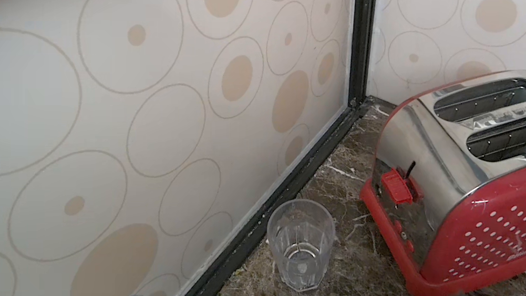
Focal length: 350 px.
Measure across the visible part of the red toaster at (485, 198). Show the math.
True size ≈ 24.3 cm
Endpoints: (447, 85), (512, 276)
Apparent size = √((512 - 447)² + (276 - 85)²) = 202 px
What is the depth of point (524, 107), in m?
0.41
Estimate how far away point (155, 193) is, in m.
0.41
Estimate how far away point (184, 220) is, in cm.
47.1
